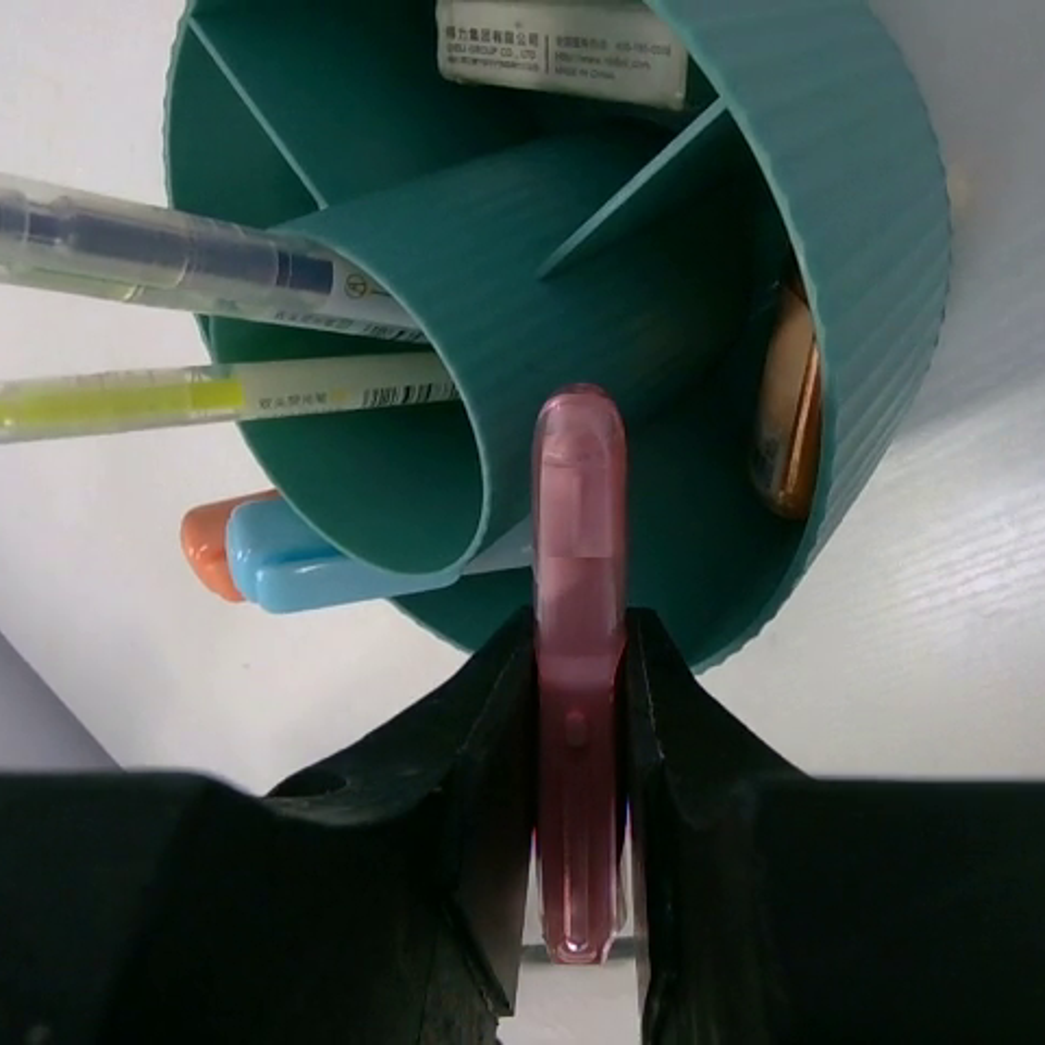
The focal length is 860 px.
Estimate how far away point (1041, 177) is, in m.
0.17
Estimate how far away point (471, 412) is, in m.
0.12
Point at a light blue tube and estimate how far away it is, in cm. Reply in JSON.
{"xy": [286, 571], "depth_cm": 16.3}
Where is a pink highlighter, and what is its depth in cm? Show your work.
Position in the image: (582, 445)
Endpoints: (580, 386), (580, 963)
Size in the image = 963 - 386 = 577 px
Actual size ~ 8.0 cm
Depth = focal length * actual size / size in the image = 860 * 8.0 / 577 = 11.9 cm
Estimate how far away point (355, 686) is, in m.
0.46
